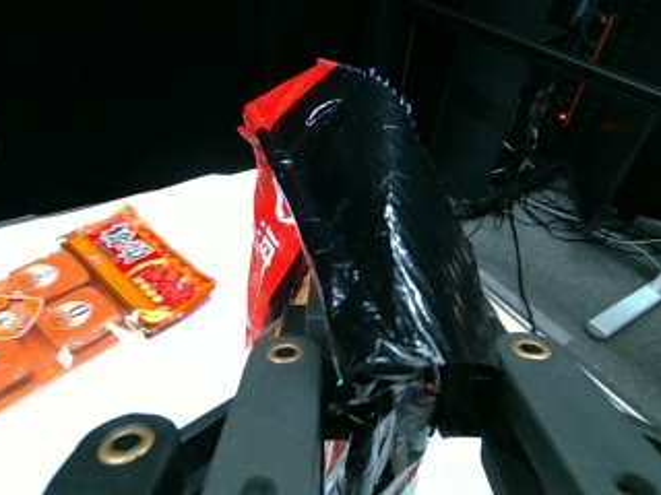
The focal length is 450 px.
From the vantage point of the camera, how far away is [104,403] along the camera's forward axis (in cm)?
37.5

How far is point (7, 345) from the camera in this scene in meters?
0.391

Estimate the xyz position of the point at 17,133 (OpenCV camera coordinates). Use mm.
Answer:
(-647, -238, 943)

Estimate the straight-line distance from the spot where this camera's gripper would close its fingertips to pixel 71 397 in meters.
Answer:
0.368

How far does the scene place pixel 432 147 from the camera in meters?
1.686

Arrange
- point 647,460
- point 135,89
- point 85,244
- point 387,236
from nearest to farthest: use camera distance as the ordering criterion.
point 647,460, point 387,236, point 85,244, point 135,89

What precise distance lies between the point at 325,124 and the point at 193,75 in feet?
3.874

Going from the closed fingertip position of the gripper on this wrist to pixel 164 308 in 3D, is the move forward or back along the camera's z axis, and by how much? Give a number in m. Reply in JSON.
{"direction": "forward", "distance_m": 0.334}

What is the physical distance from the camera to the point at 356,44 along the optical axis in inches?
58.07

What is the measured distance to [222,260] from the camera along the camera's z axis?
516mm

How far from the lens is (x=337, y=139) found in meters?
0.096

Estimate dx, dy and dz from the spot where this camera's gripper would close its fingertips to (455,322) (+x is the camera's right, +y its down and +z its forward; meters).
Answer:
(0.007, 0.005, -0.043)

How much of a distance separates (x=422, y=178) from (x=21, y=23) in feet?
3.444

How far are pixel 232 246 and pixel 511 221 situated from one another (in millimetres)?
1485

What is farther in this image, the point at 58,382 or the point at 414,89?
the point at 414,89

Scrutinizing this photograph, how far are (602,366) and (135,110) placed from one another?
1448 mm

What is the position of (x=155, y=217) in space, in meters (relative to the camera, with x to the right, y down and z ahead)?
(-0.216, -0.037, 0.562)

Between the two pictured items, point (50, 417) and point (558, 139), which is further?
point (558, 139)

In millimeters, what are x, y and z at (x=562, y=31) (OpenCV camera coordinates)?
(839, -780, 1583)

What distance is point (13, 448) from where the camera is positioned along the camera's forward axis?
0.342 metres

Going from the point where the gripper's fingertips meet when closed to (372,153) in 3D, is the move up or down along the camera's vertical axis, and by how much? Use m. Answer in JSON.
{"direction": "up", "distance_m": 0.025}

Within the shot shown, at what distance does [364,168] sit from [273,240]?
0.063m

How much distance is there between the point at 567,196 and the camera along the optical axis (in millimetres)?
1979

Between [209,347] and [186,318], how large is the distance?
4.4 cm

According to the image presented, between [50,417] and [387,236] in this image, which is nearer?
[387,236]

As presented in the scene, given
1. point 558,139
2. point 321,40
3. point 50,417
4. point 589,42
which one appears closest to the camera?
point 50,417

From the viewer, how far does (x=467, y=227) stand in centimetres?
171.6
